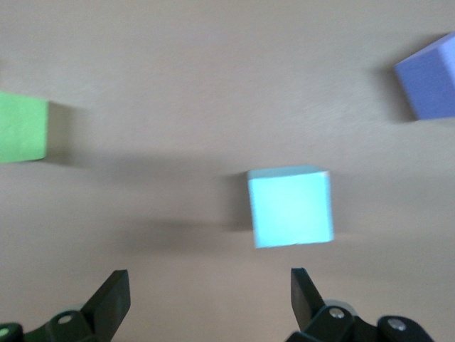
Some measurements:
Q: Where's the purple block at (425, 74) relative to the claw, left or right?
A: right
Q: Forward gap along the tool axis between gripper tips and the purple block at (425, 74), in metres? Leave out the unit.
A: 0.074
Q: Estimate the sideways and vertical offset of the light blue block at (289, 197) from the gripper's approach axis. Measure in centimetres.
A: right: 5.9, up: 3.4
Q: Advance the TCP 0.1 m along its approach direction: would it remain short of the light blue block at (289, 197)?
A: no
